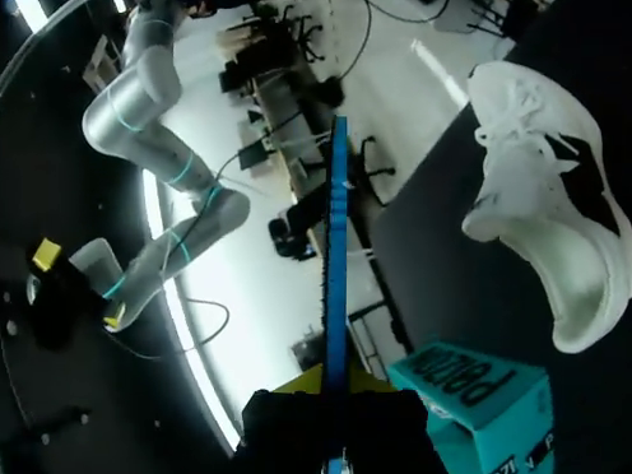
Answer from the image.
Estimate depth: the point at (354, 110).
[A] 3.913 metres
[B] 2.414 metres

B

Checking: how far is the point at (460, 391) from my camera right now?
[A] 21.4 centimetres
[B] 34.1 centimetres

B

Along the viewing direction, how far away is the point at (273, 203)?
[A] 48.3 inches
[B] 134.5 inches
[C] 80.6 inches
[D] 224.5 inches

B

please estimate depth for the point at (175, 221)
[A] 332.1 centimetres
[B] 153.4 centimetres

A

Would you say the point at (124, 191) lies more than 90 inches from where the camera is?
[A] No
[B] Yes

B

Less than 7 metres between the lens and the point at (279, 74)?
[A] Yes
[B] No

A

